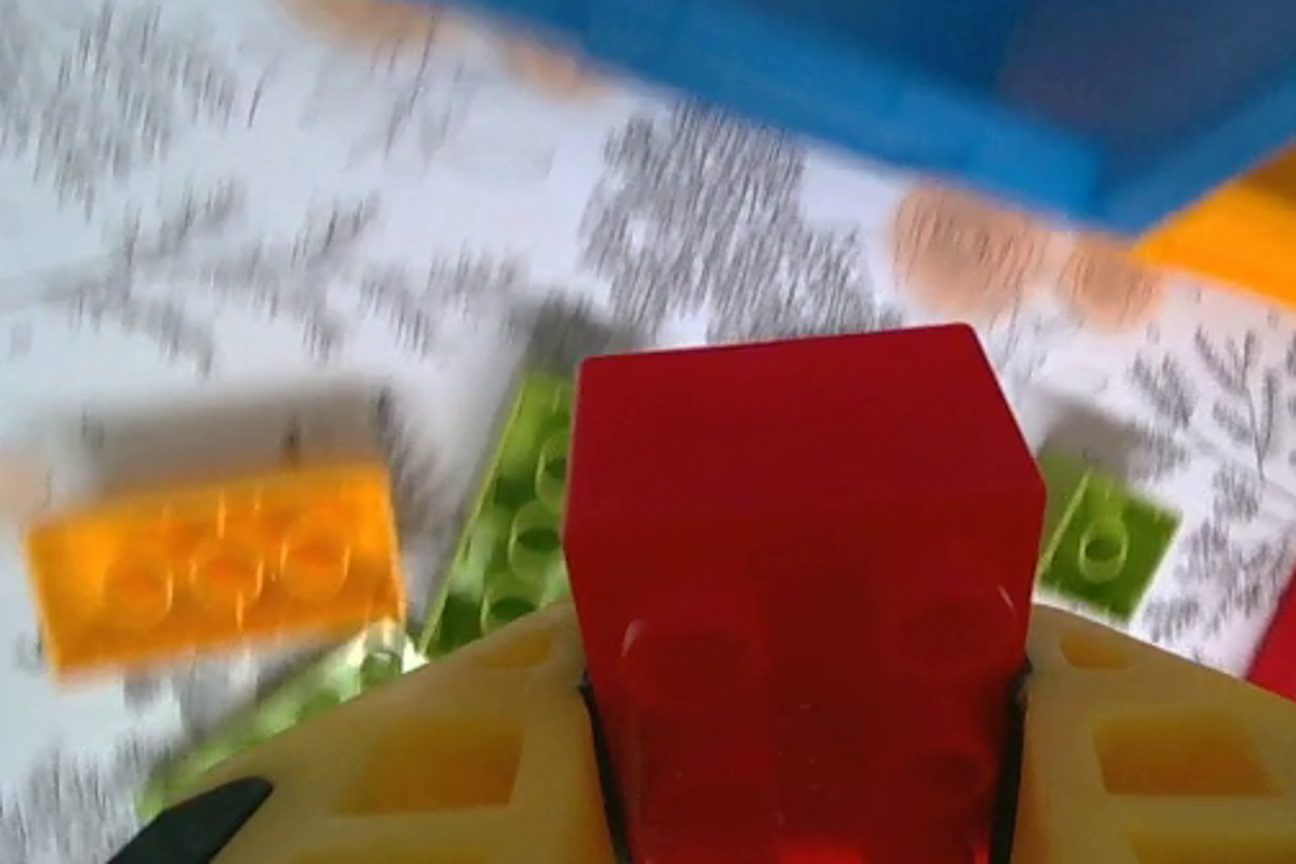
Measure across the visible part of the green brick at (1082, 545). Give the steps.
Physical size ≈ 3.1 cm
Opposite edges: (1059, 592), (1115, 480)
Apparent size = √((1115 - 1059)² + (592 - 480)²) = 125 px
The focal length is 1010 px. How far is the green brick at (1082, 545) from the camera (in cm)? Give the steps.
Depth = focal length · physical size / apparent size = 1010 · 3.1 / 125 = 25.0 cm
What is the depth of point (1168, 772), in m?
0.069
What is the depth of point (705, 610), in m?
0.067
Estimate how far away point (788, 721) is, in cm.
7.4
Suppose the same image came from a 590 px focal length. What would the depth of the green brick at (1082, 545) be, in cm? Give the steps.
Depth = focal length · physical size / apparent size = 590 · 3.1 / 125 = 14.6 cm
